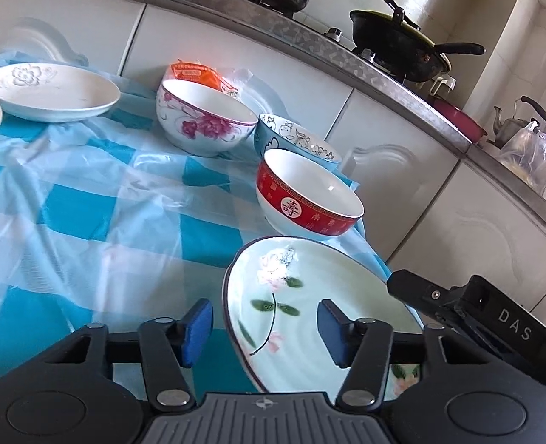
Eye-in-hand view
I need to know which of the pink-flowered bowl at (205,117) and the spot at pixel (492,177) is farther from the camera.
The spot at pixel (492,177).
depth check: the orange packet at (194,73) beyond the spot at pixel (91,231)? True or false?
True.
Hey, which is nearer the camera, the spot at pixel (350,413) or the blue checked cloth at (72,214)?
The spot at pixel (350,413).
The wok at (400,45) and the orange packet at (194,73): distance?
~487 millimetres.
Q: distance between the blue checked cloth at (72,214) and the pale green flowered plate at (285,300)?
~144 millimetres.
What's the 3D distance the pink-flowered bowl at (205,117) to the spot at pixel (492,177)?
~617 millimetres.
